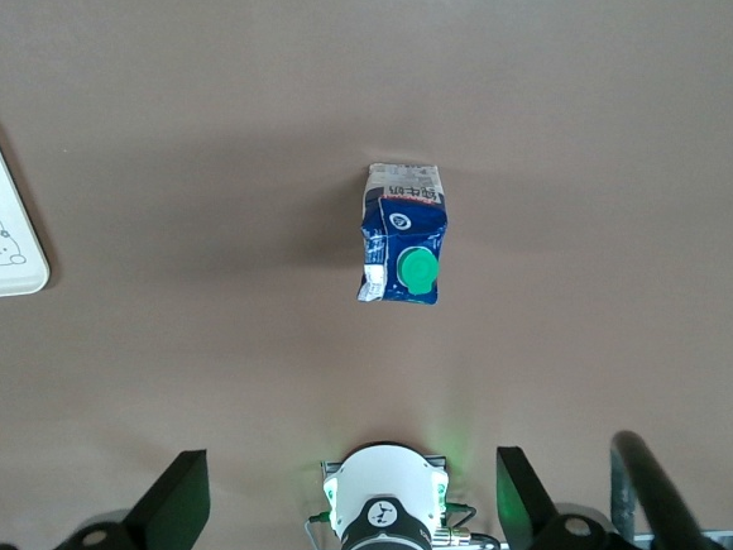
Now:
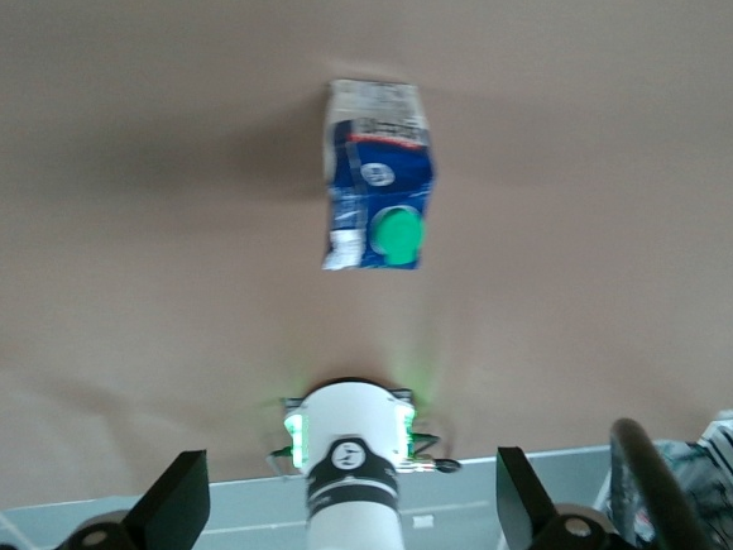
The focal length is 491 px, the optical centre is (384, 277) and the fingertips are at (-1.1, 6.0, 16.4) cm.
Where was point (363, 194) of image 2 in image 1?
[388, 234]
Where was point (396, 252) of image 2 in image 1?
[417, 283]
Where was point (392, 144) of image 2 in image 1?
[414, 201]
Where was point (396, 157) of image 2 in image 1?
[416, 209]
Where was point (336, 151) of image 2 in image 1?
[368, 206]
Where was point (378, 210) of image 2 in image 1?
[401, 250]
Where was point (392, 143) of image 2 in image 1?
[414, 200]
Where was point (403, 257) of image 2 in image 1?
[423, 288]
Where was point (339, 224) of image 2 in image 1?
[368, 259]
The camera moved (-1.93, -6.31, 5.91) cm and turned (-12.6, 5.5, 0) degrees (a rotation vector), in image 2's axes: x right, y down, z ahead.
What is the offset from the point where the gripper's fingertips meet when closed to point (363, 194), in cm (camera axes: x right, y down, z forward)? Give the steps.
Same point in image 1: (388, 234)
Lens distortion: small
Corrected for the turn = (388, 234) rotated by (12.6, -5.5, 0) degrees = (340, 121)
Disparity in y = 121 - 194 = -73 px
Pixels from centre = 121 - 277 = -156 px
Depth = (focal length · move down - pixels from centre · move ahead) / disparity = (491 · (-6.31) - (-156) · 5.91) / (-73) = (-3098.21 - (-921.96)) / (-73) = -2176.25 / (-73) = 29.8 cm
Right of the camera = (x - centre x) · depth / focal length = (363 - 384) · 29.8 / 491 = -1.3 cm
Down from the camera = (y - centre y) · depth / focal length = (194 - 277) · 29.8 / 491 = -5.0 cm
Offset = (right, down, depth) - fingertips = (-1.3, -5.0, 29.8) - (-1.1, 6.0, 16.4) = (-0.2, -11.0, 13.4) cm
Is that point where the fingertips would close? no
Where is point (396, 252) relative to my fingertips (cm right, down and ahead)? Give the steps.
Same point in image 1: (417, 283)
Lens distortion: small
Corrected for the turn = (417, 283) rotated by (12.6, -5.5, 0) degrees = (370, 174)
Disparity in y = 174 - 252 = -78 px
Pixels from centre = 174 - 277 = -103 px
Depth = (focal length · move down - pixels from centre · move ahead) / disparity = (491 · (-6.31) - (-103) · 5.91) / (-78) = (-3098.21 - (-608.73)) / (-78) = -2489.48 / (-78) = 31.9 cm
Right of the camera = (x - centre x) · depth / focal length = (396 - 384) · 31.9 / 491 = 0.8 cm
Down from the camera = (y - centre y) · depth / focal length = (252 - 277) · 31.9 / 491 = -1.6 cm
Offset = (right, down, depth) - fingertips = (0.8, -1.6, 31.9) - (-1.1, 6.0, 16.4) = (1.9, -7.6, 15.5) cm
Is that point where the fingertips would close? no
